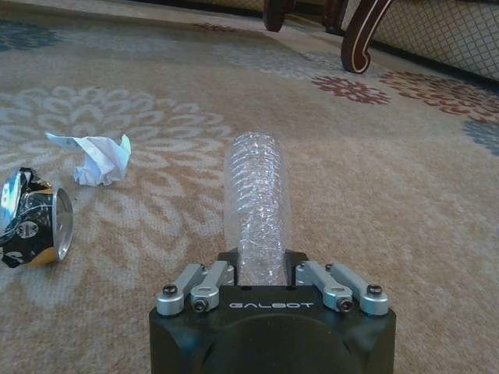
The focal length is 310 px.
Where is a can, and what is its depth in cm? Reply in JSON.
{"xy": [36, 219], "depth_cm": 20.1}
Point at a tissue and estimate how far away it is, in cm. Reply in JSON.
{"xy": [100, 157], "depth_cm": 30.4}
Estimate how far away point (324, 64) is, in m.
1.024
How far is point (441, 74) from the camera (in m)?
1.243
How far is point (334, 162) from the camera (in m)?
0.445
